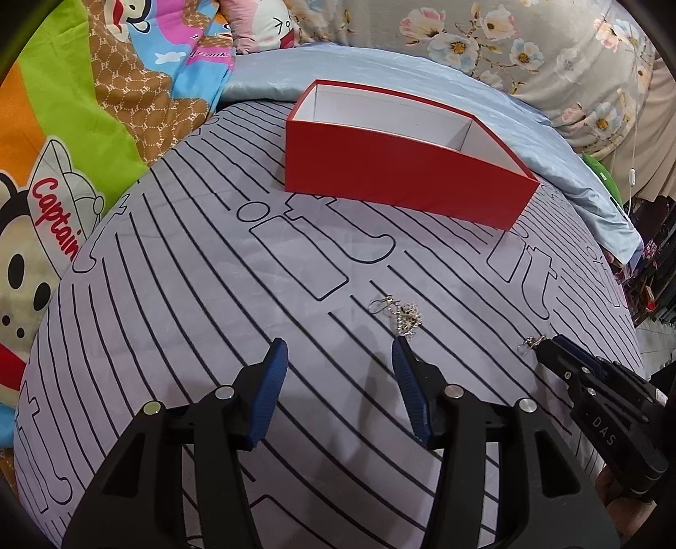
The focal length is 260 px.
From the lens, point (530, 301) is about 17.5 centimetres away.
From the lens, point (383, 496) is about 9.1 centimetres away.
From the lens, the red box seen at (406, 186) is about 19.8 centimetres away.
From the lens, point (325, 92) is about 27.9 centimetres away.
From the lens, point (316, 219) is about 19.3 centimetres away.
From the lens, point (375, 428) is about 11.4 centimetres away.
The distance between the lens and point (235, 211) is 18.7 centimetres.
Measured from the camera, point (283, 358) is 11.0 centimetres away.
